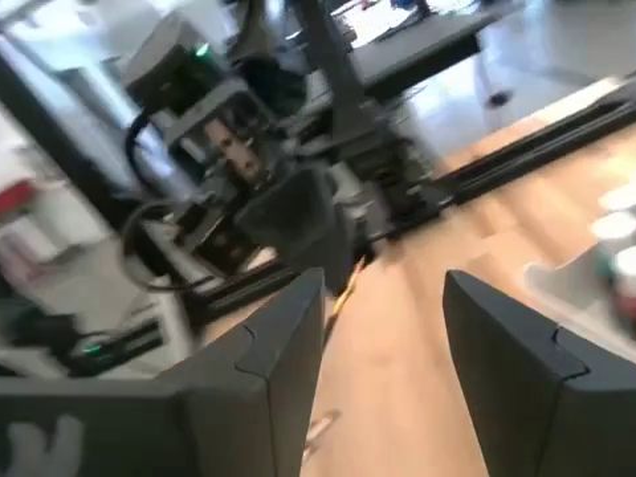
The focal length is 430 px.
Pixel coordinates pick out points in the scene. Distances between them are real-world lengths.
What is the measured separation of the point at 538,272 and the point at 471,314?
29.1 cm

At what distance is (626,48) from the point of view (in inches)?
108.44

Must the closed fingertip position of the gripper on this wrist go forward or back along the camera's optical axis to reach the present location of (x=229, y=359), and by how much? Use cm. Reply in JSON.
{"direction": "back", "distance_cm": 4.5}

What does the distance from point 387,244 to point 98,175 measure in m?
0.403

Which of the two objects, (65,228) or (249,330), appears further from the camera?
(65,228)

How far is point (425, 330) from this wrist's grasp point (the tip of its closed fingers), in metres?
0.361

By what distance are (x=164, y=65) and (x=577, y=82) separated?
3.178m

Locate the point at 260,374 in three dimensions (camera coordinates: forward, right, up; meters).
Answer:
(0.060, -0.008, -0.019)

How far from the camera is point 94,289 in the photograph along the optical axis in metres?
4.055

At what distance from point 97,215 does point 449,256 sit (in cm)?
47.4

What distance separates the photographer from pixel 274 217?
0.887 ft

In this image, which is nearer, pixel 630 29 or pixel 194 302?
pixel 194 302

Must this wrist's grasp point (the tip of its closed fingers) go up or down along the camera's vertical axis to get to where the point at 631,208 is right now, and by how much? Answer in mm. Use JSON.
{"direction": "up", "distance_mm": 41}

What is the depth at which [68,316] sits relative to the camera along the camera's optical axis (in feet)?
2.427

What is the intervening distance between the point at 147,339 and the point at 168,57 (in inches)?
22.08

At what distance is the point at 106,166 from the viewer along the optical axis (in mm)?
601

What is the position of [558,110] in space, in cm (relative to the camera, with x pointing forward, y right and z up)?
(67.5, 39.6, 21.1)

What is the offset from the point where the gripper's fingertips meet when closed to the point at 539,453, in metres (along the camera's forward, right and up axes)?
(-0.047, 0.014, -0.013)

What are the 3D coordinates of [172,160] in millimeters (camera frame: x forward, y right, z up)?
(251, -82, 44)

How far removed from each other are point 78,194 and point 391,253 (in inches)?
16.88

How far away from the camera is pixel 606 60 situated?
275.8 centimetres

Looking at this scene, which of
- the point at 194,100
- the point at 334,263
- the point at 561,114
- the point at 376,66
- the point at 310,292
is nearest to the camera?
the point at 310,292

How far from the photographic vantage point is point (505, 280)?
447 mm

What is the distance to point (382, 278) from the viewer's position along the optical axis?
56.5 centimetres

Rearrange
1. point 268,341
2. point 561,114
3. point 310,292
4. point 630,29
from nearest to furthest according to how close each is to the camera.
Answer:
point 268,341 < point 310,292 < point 561,114 < point 630,29

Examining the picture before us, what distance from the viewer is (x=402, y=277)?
54.2 cm
